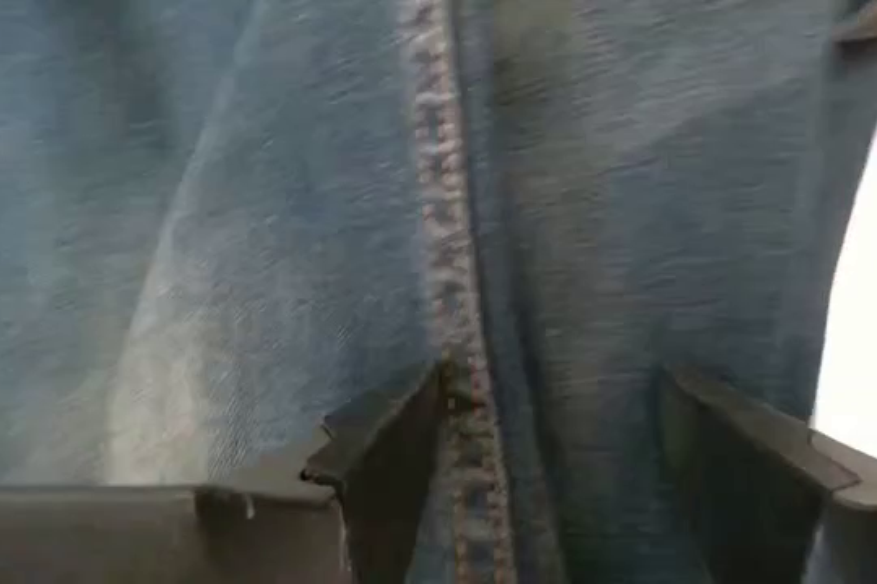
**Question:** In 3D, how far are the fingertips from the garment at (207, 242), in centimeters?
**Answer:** about 8.9 centimeters

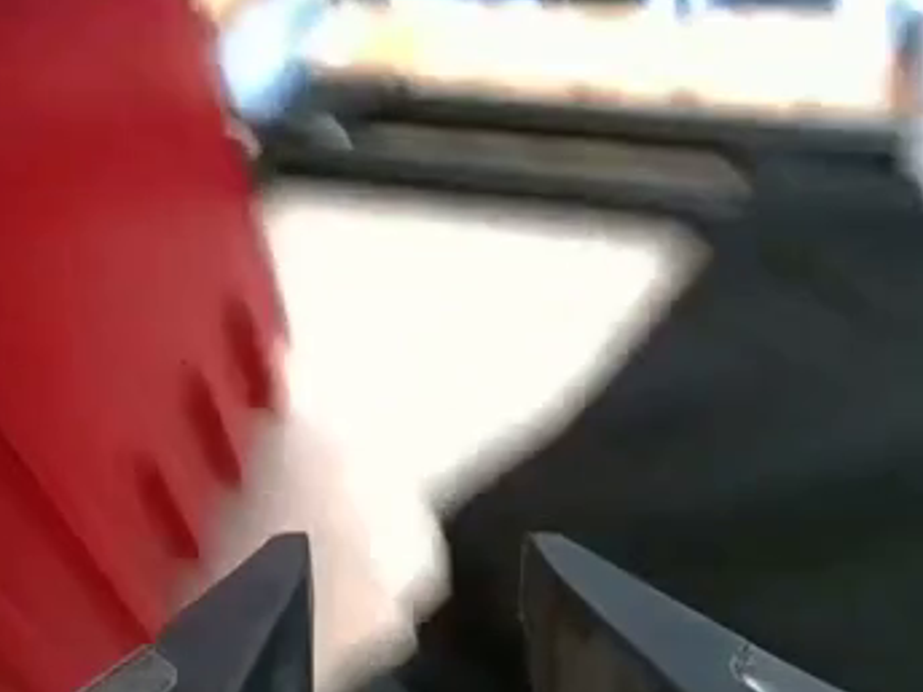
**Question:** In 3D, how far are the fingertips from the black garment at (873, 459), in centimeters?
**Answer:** about 23.6 centimeters

